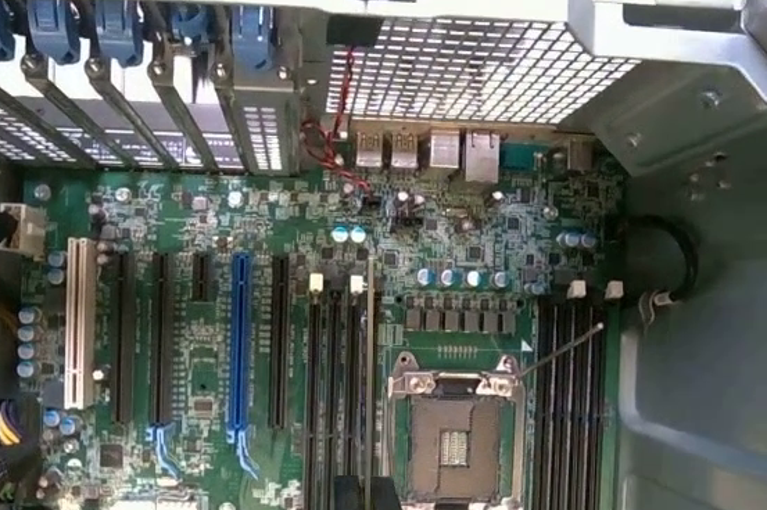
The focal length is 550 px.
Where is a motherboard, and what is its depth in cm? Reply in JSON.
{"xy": [217, 323], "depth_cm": 28.9}
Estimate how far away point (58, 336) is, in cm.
28.5
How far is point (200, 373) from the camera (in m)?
0.289
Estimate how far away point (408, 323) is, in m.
0.287
